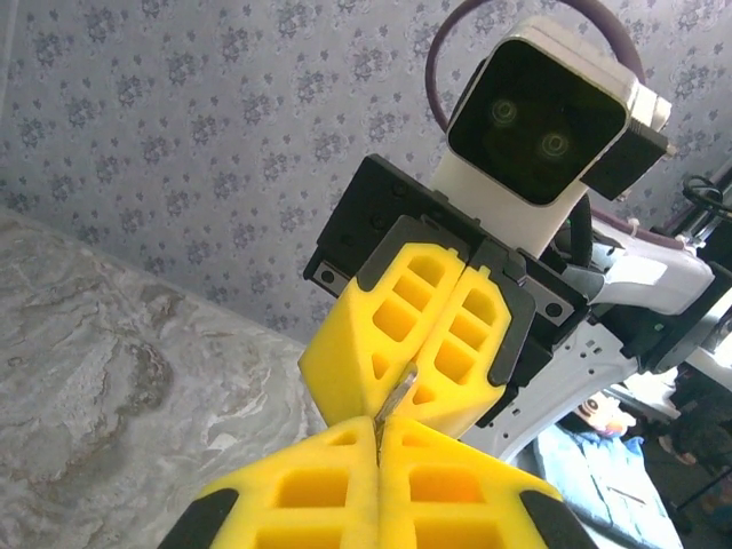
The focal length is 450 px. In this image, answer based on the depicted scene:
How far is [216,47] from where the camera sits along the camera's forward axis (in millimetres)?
619

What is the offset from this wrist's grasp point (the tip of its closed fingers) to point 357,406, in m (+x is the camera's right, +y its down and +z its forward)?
(-0.005, -0.004, 0.013)

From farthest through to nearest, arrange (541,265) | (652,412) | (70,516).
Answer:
(652,412), (70,516), (541,265)

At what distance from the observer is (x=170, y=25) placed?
1.997 feet

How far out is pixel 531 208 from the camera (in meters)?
0.16

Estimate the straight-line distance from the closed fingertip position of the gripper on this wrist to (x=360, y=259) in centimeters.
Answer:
9.5

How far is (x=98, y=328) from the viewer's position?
56.0 cm

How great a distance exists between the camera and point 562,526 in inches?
2.17

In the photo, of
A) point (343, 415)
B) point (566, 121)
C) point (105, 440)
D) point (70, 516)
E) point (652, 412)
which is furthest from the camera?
point (652, 412)

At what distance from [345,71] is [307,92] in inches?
2.46

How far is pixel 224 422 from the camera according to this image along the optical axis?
541 mm

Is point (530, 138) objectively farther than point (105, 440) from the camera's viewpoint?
No

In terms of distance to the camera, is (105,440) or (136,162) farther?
(136,162)

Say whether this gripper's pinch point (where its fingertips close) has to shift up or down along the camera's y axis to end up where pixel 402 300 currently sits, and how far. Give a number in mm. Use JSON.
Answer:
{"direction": "up", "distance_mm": 28}

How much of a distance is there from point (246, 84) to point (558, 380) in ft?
1.84

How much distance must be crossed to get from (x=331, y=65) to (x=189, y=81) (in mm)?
206

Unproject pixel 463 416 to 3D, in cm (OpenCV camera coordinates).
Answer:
(2.4, 3.6, 11.5)

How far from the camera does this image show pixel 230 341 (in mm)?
662

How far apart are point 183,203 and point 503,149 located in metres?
0.67

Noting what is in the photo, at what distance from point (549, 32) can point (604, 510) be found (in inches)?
32.79

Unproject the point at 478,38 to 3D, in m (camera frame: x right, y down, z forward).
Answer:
(0.145, -0.322, 0.605)

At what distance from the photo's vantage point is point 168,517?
1.384 feet

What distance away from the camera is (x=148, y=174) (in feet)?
2.30

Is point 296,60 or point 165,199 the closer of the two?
point 296,60

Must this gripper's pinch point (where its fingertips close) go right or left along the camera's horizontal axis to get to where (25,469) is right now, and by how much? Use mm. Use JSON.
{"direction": "left", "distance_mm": 310}

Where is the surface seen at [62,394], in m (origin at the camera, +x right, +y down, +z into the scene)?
(-0.326, 0.125, 0.468)

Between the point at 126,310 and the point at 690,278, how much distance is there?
0.65 metres
